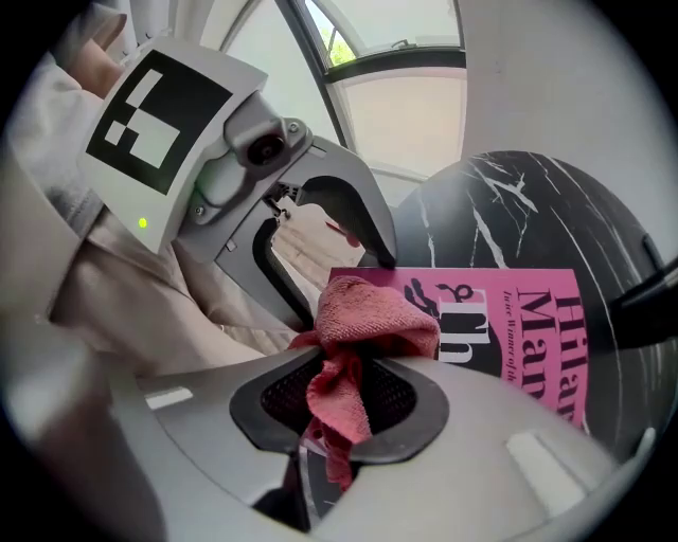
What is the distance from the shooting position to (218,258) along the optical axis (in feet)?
0.287

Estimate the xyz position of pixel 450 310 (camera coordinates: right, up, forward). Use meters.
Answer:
(0.083, -0.032, 0.103)

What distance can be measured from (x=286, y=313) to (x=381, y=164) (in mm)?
1508

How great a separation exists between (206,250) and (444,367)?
14.5 cm

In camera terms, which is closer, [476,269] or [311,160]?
[311,160]

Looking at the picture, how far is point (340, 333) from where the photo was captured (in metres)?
0.087

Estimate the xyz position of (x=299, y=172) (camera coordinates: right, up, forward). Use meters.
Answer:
(-0.024, 0.058, 0.087)

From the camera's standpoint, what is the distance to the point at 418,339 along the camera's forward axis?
87 mm

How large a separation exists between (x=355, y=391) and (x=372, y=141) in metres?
1.489

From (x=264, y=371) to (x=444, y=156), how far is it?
126.6 cm

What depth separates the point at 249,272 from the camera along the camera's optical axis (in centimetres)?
9.5

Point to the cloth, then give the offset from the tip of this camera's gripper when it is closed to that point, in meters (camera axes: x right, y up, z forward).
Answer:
[371,312], offset (0.027, 0.026, -0.013)

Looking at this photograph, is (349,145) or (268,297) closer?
(268,297)

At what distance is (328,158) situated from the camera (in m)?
0.089

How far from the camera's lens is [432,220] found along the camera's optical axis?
17.6 cm

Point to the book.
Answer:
[530,317]

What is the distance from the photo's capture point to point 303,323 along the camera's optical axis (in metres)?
0.116

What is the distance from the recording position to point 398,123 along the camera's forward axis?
31.62 inches

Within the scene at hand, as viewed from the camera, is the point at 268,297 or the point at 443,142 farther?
the point at 443,142
